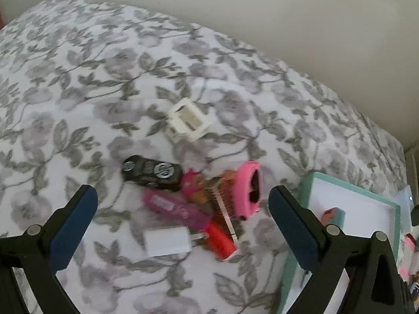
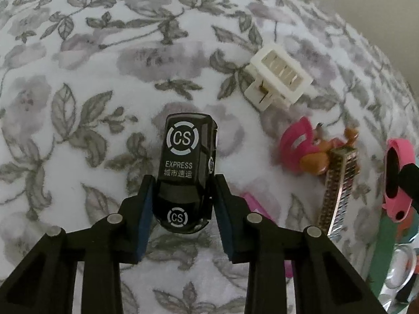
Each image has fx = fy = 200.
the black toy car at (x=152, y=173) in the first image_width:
3 centimetres
